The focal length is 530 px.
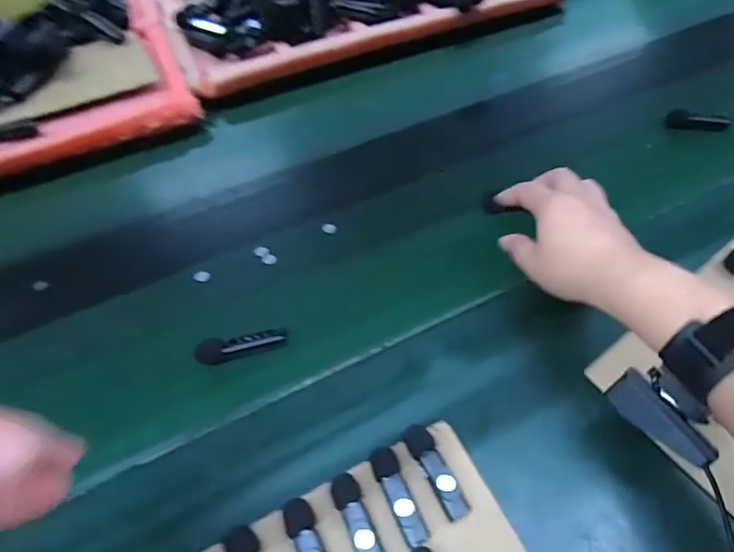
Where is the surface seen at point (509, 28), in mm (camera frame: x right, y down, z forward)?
(196, -335, 713)

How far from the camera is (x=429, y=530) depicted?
0.329 m

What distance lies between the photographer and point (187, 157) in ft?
2.079

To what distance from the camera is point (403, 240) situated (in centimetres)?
50.4

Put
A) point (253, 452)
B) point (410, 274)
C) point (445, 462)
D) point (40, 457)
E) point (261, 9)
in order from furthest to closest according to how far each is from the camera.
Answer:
point (261, 9) > point (410, 274) > point (253, 452) > point (445, 462) > point (40, 457)

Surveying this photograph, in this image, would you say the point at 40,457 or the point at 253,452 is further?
the point at 253,452

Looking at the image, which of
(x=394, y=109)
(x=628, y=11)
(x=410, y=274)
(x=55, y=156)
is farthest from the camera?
(x=628, y=11)

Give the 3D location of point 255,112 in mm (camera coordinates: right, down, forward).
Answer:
(-123, -188, 657)

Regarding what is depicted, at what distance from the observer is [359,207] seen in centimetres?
53.1

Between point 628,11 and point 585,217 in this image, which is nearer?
point 585,217

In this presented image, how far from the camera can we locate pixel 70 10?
64.7 centimetres

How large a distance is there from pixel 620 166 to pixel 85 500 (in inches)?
20.92

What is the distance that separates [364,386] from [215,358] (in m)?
0.120

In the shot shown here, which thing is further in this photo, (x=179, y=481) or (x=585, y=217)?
(x=179, y=481)

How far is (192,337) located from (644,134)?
1.627 ft

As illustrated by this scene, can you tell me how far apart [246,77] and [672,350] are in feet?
1.742

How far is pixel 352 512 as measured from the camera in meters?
0.339

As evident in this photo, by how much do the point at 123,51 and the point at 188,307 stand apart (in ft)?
1.154

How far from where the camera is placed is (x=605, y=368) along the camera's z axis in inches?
14.55

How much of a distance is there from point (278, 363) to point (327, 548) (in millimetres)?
157

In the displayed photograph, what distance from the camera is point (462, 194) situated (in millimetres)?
520

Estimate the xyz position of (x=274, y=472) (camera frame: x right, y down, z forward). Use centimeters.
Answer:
(-6.1, 13.8, 38.3)

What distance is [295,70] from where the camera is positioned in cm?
64.5
